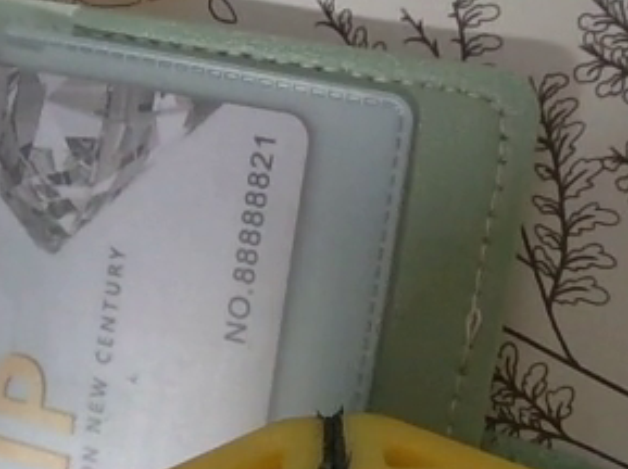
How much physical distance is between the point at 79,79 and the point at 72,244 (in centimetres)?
2.0

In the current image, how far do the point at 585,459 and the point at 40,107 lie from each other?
3.05 inches

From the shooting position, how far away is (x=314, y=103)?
9.7 cm

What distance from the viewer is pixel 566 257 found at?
0.318ft

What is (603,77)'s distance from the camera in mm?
93

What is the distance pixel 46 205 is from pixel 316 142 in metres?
0.04

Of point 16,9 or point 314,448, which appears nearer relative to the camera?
point 314,448

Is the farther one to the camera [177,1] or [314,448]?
[177,1]

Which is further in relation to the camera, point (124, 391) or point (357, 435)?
point (124, 391)

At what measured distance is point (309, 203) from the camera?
3.87 inches

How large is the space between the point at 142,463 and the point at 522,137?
0.199ft

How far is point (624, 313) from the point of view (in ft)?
0.32

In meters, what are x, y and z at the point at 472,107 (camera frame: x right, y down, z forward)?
(0.018, -0.014, 0.095)

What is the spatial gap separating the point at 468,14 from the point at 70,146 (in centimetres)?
5.1

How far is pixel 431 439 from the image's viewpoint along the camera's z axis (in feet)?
0.28

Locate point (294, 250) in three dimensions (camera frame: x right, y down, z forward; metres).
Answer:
(-0.002, 0.002, 0.099)

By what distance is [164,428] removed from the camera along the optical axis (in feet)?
0.35

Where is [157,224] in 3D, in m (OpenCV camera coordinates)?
(-0.019, -0.001, 0.103)

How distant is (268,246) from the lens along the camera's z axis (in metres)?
0.10

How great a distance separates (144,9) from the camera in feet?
0.35
